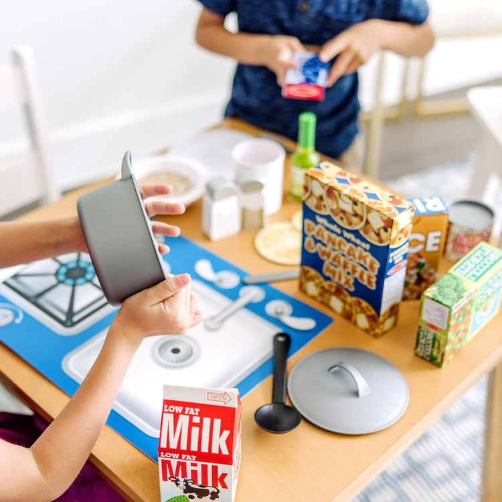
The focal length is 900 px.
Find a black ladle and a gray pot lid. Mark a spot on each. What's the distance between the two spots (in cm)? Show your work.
Black ladle: at (278, 406), depth ≈ 91.2 cm
Gray pot lid: at (348, 391), depth ≈ 92.5 cm
Offset across the image ≈ 7.3 cm
Depth offset = 92.5 − 91.2 = 1.3 cm
Straight-line distance = √(offset across the image² + depth offset²) = √(7.3² + 1.3²) = 7.4 cm
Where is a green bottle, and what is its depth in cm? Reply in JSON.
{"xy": [302, 154], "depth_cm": 117.6}
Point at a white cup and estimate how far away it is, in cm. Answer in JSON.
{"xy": [263, 167], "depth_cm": 113.1}
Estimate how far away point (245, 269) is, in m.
1.089
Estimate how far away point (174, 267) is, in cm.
109.1
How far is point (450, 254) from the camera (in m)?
1.075
